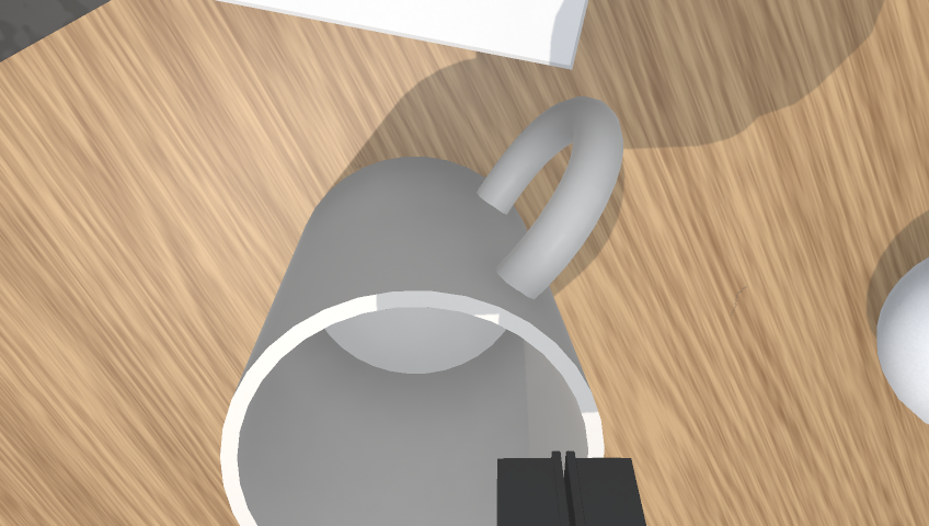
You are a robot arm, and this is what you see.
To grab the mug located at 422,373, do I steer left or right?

Left, judging by the image.

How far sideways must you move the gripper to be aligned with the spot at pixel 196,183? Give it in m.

Probably 0.088 metres to the left.

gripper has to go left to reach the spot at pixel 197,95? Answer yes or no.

yes

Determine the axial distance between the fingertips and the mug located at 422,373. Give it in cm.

About 12.2 centimetres.

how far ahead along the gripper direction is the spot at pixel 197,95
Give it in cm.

The spot at pixel 197,95 is 13.9 centimetres ahead.

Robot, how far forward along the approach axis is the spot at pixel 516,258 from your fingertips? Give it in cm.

It's 5.9 centimetres.

